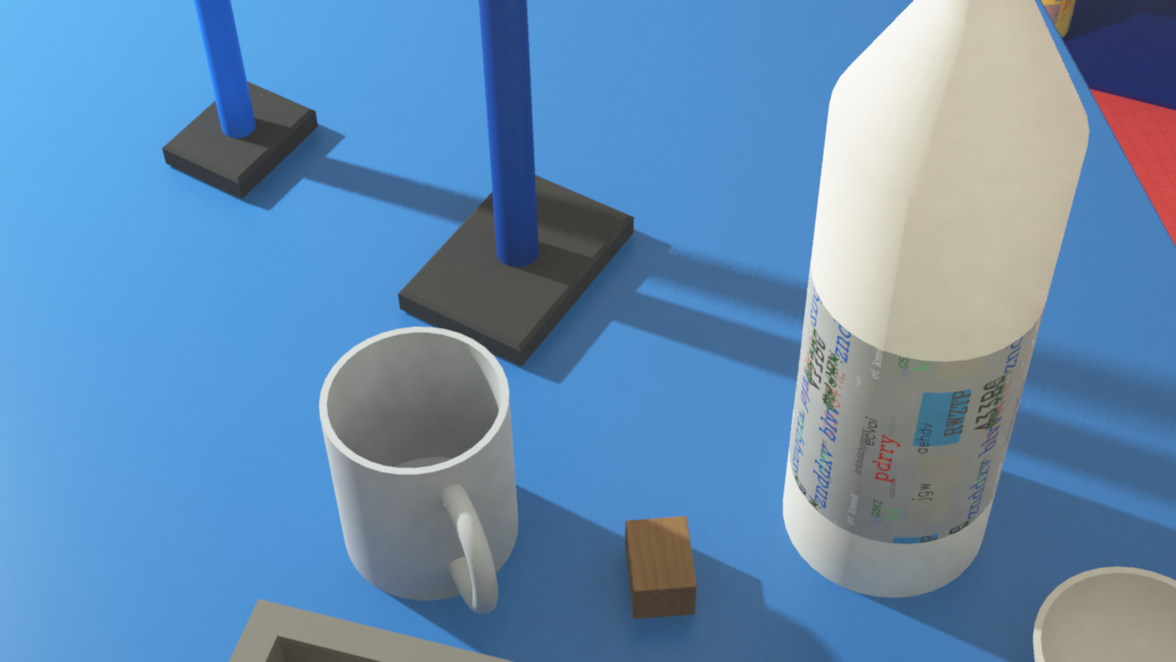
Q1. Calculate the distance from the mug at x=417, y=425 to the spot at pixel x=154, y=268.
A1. Just about 18.8 centimetres.

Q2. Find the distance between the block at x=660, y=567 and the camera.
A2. It's roughly 75.3 centimetres from the lens.

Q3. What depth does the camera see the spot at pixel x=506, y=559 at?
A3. Its depth is about 78.1 centimetres.

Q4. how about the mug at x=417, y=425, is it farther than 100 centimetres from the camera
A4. no

